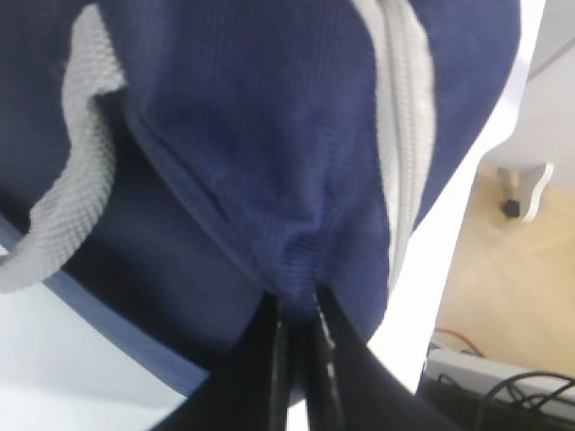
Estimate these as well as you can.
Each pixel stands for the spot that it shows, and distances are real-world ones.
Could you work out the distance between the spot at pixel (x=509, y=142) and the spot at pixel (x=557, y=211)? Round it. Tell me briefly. About 0.34 metres.
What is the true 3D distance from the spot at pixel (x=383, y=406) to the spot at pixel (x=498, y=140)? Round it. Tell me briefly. Looks like 0.40 metres.
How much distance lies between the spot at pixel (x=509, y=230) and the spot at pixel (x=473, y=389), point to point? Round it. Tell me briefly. I get 0.75 metres.
